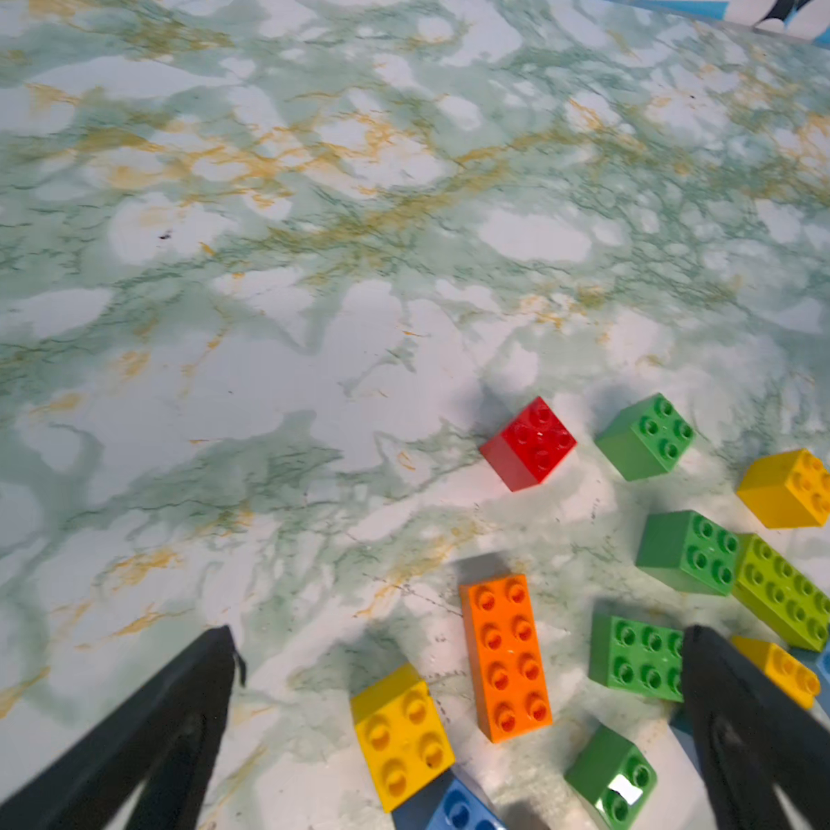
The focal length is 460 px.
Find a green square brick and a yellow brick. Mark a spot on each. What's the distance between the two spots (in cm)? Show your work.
Green square brick: at (687, 548), depth ≈ 24.8 cm
Yellow brick: at (397, 721), depth ≈ 18.8 cm
Offset in the image plane ≈ 15.5 cm
Depth offset = 24.8 − 18.8 = 6.0 cm
Total distance = √(offset in the image plane² + depth offset²) = √(15.5² + 6.0²) = 16.6 cm
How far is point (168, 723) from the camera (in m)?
0.075
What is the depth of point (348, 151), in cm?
30.8
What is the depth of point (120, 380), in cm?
23.3
